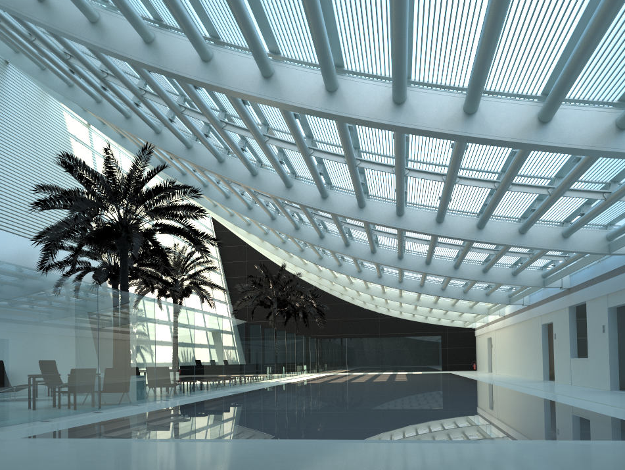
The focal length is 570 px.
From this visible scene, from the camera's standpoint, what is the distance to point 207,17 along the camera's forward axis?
27.9 ft

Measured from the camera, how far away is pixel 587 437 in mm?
6731

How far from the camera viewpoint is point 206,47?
28.3ft

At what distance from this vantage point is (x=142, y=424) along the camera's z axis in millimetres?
9012

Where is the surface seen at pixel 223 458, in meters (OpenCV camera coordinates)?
(-0.89, 2.19, 5.39)

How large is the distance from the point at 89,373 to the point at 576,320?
55.2 feet

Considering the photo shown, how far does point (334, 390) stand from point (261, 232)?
34.4 ft

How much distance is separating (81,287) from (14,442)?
15.9 ft

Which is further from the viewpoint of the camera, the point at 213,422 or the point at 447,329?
the point at 447,329

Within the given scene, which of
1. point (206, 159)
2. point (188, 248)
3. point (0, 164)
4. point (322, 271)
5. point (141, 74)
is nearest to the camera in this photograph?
point (141, 74)

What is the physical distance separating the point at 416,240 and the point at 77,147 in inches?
716

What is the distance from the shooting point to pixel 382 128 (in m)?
8.47

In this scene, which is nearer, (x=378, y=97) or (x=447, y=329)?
(x=378, y=97)

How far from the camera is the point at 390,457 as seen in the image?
5.31 metres

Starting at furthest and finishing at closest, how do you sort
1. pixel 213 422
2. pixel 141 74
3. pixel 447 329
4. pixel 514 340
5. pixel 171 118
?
pixel 447 329 → pixel 514 340 → pixel 171 118 → pixel 141 74 → pixel 213 422

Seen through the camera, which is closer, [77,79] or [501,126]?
[501,126]

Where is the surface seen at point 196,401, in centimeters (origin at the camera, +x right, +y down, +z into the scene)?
(-306, 431, 1451)

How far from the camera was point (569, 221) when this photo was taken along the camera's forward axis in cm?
1366

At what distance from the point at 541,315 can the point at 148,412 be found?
56.1ft

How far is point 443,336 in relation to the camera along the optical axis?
4325 centimetres

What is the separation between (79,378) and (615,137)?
9896 millimetres

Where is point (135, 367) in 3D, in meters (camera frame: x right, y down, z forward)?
(-4.23, 3.11, 13.28)

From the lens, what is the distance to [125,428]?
8.58 meters
